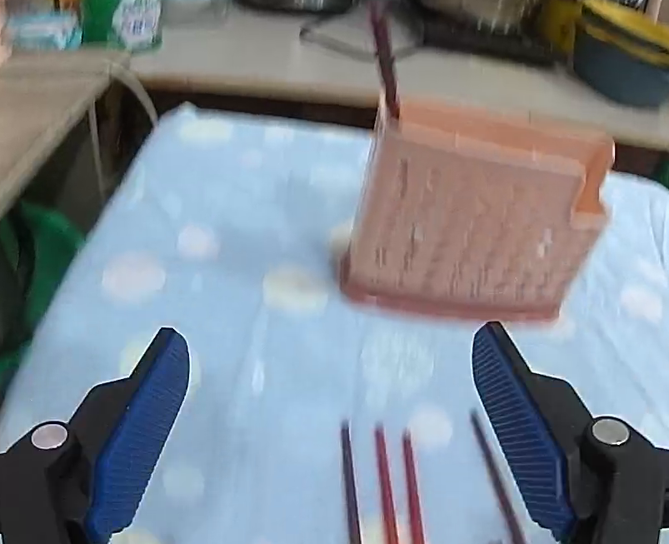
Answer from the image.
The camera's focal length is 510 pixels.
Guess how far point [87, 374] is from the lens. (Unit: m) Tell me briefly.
Approximately 0.30 m.
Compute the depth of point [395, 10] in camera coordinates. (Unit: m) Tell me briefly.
About 0.96 m from the camera.
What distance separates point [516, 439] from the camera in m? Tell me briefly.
0.09 m or so.
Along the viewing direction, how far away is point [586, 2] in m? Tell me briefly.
0.74 m or so.
